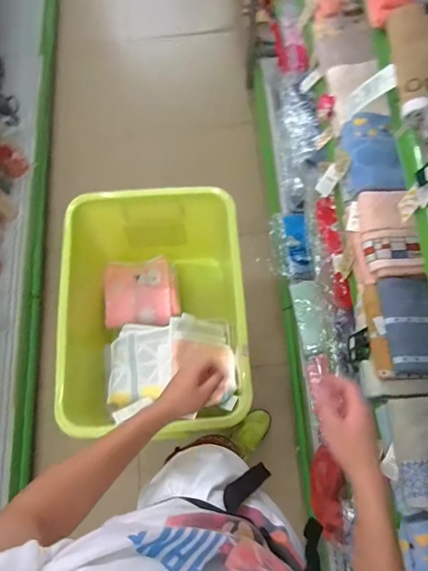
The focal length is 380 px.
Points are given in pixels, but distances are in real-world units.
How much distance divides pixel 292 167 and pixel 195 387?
1091 mm

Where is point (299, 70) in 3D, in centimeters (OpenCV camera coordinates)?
(33.5, -81.6, 156.7)

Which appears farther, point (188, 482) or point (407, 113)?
point (407, 113)

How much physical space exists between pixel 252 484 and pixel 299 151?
118.6 centimetres

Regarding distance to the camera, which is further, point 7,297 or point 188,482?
point 7,297

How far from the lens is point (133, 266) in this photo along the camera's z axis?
1.151m

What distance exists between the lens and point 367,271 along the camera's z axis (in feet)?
2.585

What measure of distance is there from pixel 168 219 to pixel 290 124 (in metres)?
0.731

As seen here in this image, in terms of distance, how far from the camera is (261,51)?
220.2 cm

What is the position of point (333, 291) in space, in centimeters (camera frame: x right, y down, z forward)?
(35.1, 2.5, 110.7)

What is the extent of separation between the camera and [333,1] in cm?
116.3

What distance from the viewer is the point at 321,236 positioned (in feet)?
4.102

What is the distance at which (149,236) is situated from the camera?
3.617 ft

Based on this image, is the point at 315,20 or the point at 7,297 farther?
the point at 7,297

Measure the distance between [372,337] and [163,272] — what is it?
2.010 ft

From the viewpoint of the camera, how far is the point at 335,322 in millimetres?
1111

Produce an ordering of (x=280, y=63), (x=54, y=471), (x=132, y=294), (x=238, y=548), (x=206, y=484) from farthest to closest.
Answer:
1. (x=280, y=63)
2. (x=132, y=294)
3. (x=206, y=484)
4. (x=54, y=471)
5. (x=238, y=548)

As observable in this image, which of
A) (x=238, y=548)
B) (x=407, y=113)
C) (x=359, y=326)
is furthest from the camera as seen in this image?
(x=359, y=326)

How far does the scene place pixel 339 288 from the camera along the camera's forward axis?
107.7cm

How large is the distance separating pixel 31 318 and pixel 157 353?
104.5cm

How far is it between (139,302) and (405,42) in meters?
0.791

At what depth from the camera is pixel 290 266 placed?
154.6cm

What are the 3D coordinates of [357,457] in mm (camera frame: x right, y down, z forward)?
(180, 217, 447)
